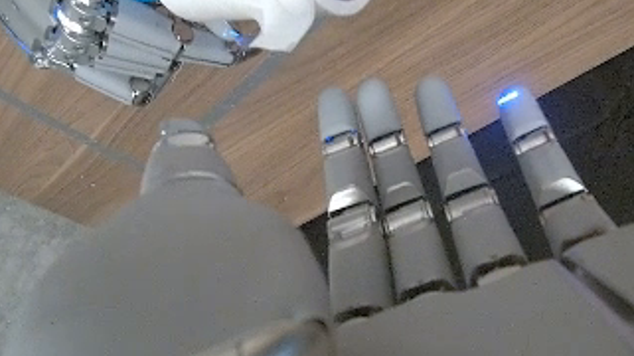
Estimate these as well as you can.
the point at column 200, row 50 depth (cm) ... 28.8
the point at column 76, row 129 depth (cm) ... 64.9
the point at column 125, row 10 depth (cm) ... 25.5
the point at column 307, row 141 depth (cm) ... 63.1
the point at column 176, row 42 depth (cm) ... 27.5
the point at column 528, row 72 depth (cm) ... 50.7
